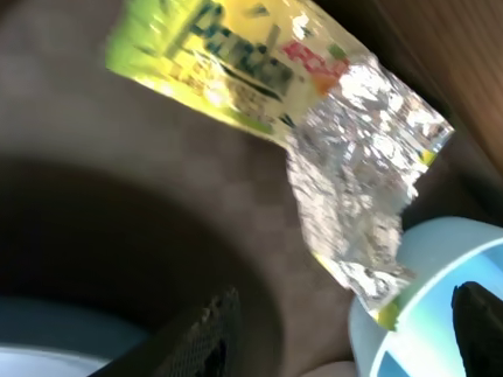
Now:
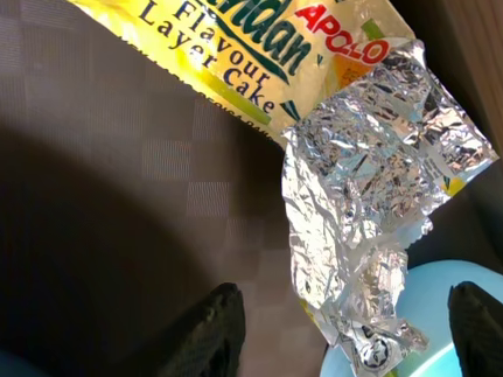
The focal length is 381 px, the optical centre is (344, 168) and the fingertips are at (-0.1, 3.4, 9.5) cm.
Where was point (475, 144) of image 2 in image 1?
[436, 121]
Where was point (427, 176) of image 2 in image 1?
[404, 153]
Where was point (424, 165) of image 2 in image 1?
[399, 144]
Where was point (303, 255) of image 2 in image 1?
[312, 224]
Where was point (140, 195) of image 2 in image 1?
[187, 202]
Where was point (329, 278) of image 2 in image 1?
[335, 238]
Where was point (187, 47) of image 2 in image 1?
[207, 91]
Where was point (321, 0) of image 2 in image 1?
[294, 37]
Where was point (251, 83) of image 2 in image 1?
[255, 107]
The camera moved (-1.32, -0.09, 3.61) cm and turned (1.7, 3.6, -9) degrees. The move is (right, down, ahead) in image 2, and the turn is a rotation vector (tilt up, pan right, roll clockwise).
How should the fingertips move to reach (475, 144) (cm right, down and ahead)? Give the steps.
Match in image 1: (436, 121)
Lens distortion: small
With the camera's turn undone = (436, 121) rotated by (-1.7, -3.6, 9) degrees = (416, 146)
Parallax in x = 416 - 475 = -59 px
Pixels from centre = 416 - 344 = 72 px
Depth = (focal length · move right - pixels from centre · move ahead) / parallax = (381 · (-1.32) - 72 · 3.61) / (-59) = (-502.92 - 259.92) / (-59) = -762.84 / (-59) = 12.9 cm
Right of the camera = (x - centre x) · depth / focal length = (475 - 344) · 12.9 / 381 = 4.4 cm
Down from the camera = (y - centre y) · depth / focal length = (144 - 168) · 12.9 / 381 = -0.8 cm
Offset = (right, down, depth) - fingertips = (4.4, -0.8, 12.9) - (-0.1, 3.4, 9.5) = (4.5, -4.2, 3.4) cm
Would closing now pinch that exact spot? no
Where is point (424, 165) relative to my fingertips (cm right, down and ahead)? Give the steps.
Match in image 1: (399, 144)
Lens distortion: small
With the camera's turn undone = (399, 144) rotated by (-1.7, -3.6, 9) degrees = (377, 162)
Parallax in x = 377 - 424 = -47 px
Pixels from centre = 377 - 344 = 33 px
Depth = (focal length · move right - pixels from centre · move ahead) / parallax = (381 · (-1.32) - 33 · 3.61) / (-47) = (-502.92 - 119.13) / (-47) = -622.05 / (-47) = 13.2 cm
Right of the camera = (x - centre x) · depth / focal length = (424 - 344) · 13.2 / 381 = 2.8 cm
Down from the camera = (y - centre y) · depth / focal length = (165 - 168) · 13.2 / 381 = -0.1 cm
Offset = (right, down, depth) - fingertips = (2.8, -0.1, 13.2) - (-0.1, 3.4, 9.5) = (2.9, -3.5, 3.7) cm
Would closing now pinch that exact spot? no
